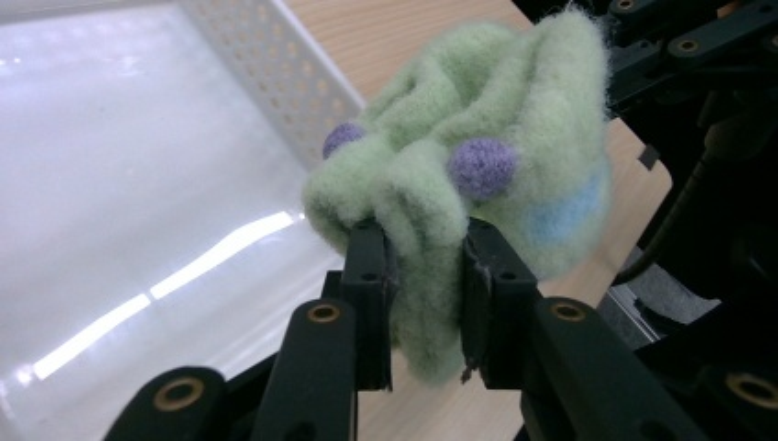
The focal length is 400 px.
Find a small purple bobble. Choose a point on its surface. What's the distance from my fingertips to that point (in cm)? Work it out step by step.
Where the fingertips would meet: pixel (425, 243), depth ≈ 11.2 cm
Small purple bobble: pixel (481, 162), depth ≈ 8.5 cm
Ahead = object depth - fingertip depth = 8.5 - 11.2 = -2.7 cm
Right of the fingertips ≈ 1.0 cm
Down from the fingertips ≈ -1.9 cm
Total distance = √(ahead² + right² + down²) = √((-2.7)² + 1.0² + (-1.9)²) = 3.4 cm
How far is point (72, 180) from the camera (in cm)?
21.8
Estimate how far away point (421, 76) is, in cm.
10.9
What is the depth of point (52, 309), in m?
0.188
